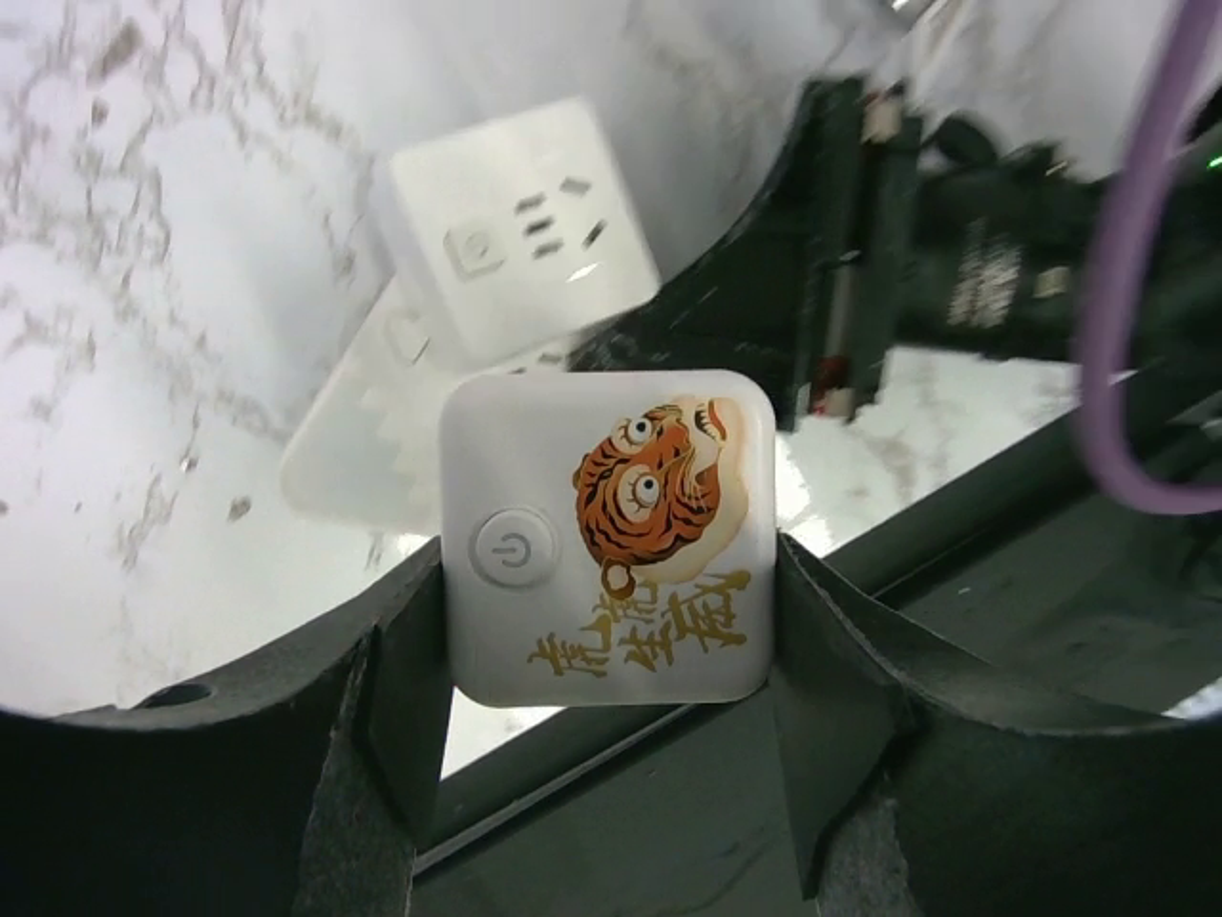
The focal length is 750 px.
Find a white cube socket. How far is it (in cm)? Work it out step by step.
Location: (506, 218)
Opposite edges: (472, 128), (553, 339)
Span in the image = √((553 - 472)² + (339 - 128)²) = 226 px
Physical span ≈ 5.9 cm
Distance = focal length · physical span / span in the image = 750 · 5.9 / 226 = 19.6 cm
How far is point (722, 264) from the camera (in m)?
0.23
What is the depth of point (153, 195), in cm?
27.1
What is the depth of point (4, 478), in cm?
27.9
